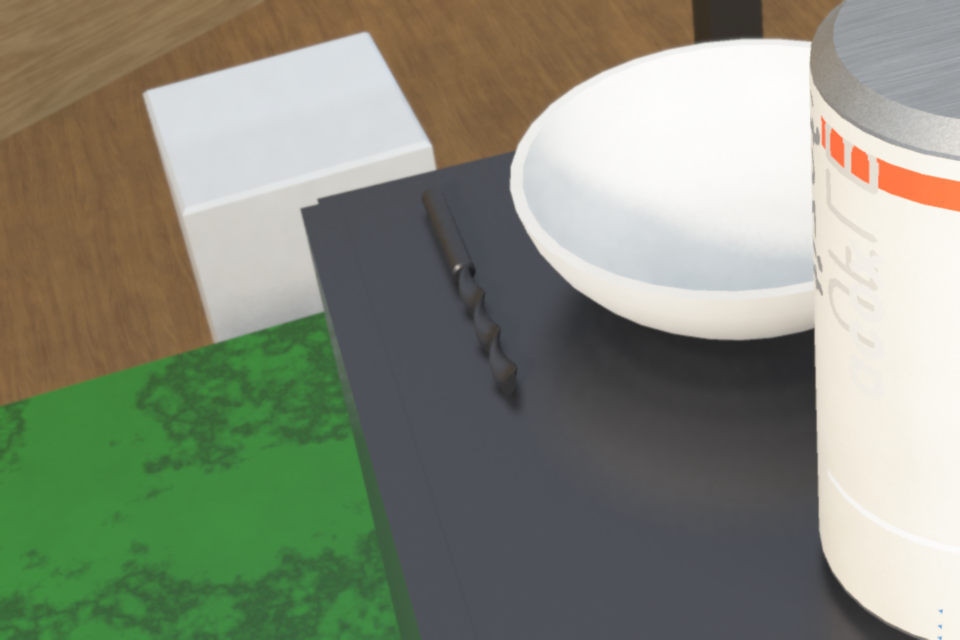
**does the spot at pixel 749,627 sit closer to the lens than the bowl at 681,189 does**
yes

**Okay, how far behind the spot at pixel 571,261 does the spot at pixel 190,188 sit? Roughly is fine. Answer in a sentence.**
The spot at pixel 190,188 sits deeper in the scene than the spot at pixel 571,261, by 101 centimeters.

**What depth would a depth sensor at the camera report for the spot at pixel 132,345? Roughly is fine. Answer in a sentence.**
The spot at pixel 132,345 appears at a camera distance of 240 centimeters.

